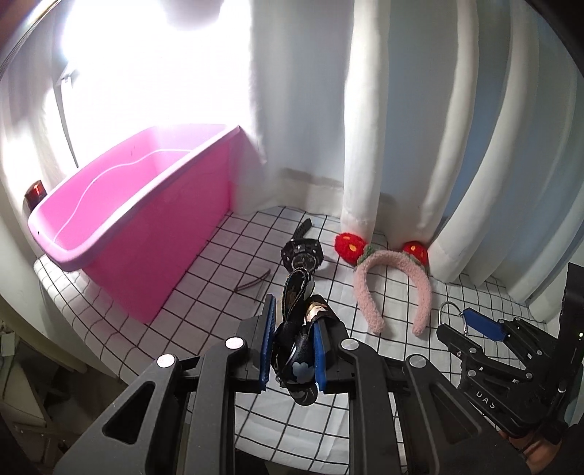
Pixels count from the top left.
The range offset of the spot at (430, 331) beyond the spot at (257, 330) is 216 mm.
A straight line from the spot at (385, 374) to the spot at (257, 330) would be 53 mm long.
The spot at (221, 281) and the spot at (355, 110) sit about 330 mm from each other.
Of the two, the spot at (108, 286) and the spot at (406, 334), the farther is the spot at (406, 334).
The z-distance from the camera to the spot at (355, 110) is 264 mm.
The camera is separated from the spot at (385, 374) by 63 mm.
